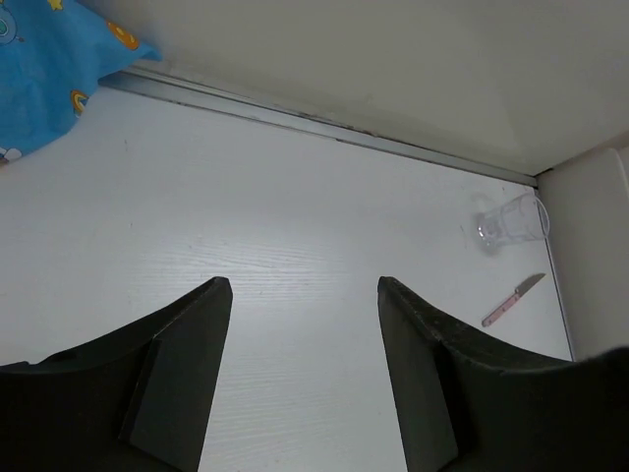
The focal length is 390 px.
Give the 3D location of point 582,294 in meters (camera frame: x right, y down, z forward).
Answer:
(0.558, 0.111, 0.801)

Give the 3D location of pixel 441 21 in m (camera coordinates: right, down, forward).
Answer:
(0.141, -0.249, 0.430)

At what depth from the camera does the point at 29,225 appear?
360mm

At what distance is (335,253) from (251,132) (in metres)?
0.198

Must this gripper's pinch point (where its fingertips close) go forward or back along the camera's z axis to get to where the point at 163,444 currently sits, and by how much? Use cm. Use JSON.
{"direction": "back", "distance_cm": 6.5}

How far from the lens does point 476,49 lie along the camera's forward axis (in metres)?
0.478

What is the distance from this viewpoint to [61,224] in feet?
1.226

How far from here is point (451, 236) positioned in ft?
2.169

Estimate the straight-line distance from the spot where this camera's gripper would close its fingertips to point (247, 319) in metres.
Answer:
0.311

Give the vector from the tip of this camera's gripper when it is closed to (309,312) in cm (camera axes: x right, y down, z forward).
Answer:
(-0.4, 7.2, 33.4)

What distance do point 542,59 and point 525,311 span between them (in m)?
0.438

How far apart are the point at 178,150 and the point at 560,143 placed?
71.6 cm

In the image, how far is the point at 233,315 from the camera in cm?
43.5

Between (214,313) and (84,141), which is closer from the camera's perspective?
(214,313)

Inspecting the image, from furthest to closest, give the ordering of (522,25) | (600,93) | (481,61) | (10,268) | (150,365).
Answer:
(600,93)
(481,61)
(522,25)
(10,268)
(150,365)

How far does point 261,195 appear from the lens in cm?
49.5

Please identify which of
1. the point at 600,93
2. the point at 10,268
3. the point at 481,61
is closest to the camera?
the point at 10,268

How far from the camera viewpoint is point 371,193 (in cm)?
59.4

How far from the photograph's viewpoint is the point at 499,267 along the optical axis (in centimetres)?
71.0

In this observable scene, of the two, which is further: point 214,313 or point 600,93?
point 600,93

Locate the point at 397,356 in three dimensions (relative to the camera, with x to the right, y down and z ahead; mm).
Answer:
(24, 34, 114)

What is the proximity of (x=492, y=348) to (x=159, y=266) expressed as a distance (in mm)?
389

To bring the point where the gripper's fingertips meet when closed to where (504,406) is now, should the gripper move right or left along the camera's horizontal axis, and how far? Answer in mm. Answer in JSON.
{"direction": "right", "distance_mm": 32}

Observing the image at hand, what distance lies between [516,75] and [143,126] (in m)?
0.499

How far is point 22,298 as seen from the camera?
1.127ft

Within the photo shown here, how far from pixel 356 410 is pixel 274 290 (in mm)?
184

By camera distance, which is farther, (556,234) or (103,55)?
(556,234)
